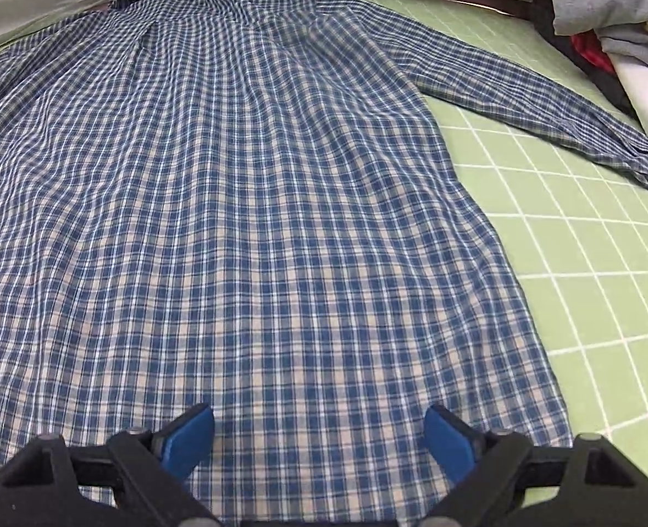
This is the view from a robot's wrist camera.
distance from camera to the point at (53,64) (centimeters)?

~33.2 cm

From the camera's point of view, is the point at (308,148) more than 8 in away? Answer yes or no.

yes

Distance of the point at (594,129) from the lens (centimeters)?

~33.0 cm

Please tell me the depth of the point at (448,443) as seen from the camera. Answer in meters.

~0.109 m

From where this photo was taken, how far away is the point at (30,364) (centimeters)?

~16.4 cm

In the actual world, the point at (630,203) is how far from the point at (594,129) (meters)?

~0.102 m

